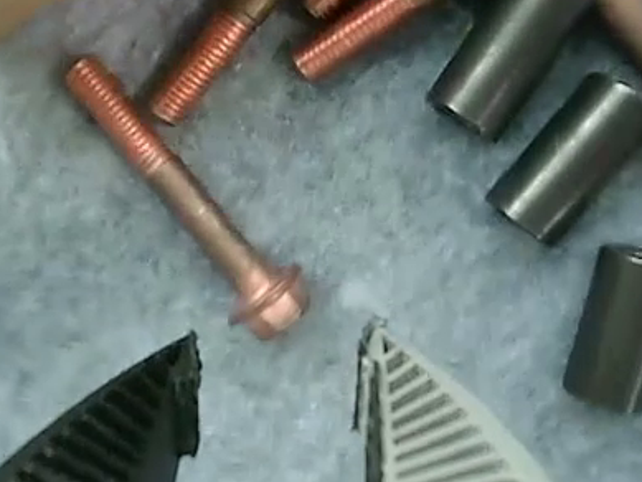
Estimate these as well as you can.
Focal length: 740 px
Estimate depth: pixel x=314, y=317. 18.0 centimeters.
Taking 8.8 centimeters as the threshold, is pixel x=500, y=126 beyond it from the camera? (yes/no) Yes.
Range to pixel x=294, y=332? 18.1 centimeters.
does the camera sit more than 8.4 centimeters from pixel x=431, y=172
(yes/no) Yes.
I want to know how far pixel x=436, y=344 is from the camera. 18.1 centimeters.
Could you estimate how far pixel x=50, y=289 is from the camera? 17.7 centimeters.
